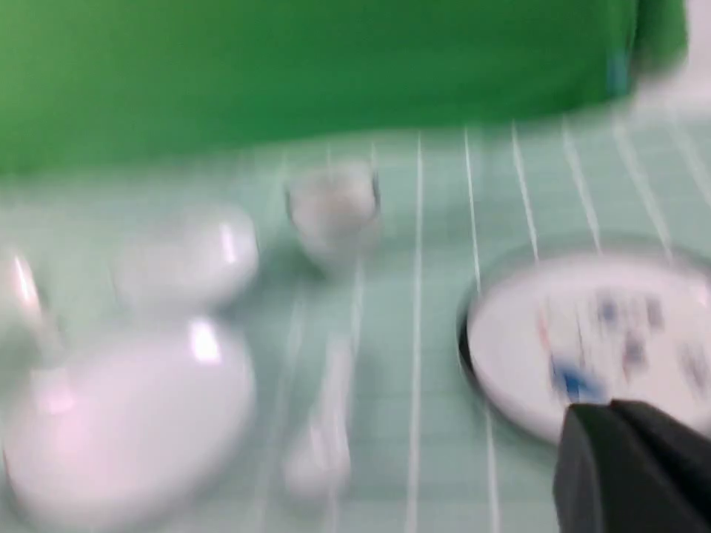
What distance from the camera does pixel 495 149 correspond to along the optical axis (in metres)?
0.61

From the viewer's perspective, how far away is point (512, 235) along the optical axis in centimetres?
52.7

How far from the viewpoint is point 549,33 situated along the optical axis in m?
0.64

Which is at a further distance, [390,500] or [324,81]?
[324,81]

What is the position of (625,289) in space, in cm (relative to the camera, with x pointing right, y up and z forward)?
(18.6, -1.6, 46.3)

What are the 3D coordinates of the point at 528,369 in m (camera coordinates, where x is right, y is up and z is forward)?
(0.111, -0.066, 0.429)

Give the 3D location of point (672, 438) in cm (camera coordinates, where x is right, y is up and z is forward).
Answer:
(4.5, -2.5, 9.5)

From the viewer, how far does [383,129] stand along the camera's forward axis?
2.188ft

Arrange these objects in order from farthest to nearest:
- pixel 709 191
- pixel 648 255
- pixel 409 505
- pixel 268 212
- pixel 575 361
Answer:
pixel 268 212
pixel 709 191
pixel 648 255
pixel 575 361
pixel 409 505

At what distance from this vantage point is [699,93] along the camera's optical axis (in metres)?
0.61

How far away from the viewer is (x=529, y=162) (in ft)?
1.93

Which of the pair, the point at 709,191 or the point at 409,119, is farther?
the point at 409,119

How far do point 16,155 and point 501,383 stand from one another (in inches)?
25.27

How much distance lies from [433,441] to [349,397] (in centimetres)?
6.6

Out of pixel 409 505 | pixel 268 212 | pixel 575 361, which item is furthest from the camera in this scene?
pixel 268 212

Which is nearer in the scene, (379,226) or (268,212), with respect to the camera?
(379,226)

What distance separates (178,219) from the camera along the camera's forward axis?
624 millimetres

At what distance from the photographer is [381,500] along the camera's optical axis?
39.2 centimetres

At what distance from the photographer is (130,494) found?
1.376 ft

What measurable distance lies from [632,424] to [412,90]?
0.63m

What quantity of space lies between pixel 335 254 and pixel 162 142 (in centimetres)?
30.3

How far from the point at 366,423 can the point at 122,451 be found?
157mm

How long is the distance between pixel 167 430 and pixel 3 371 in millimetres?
173
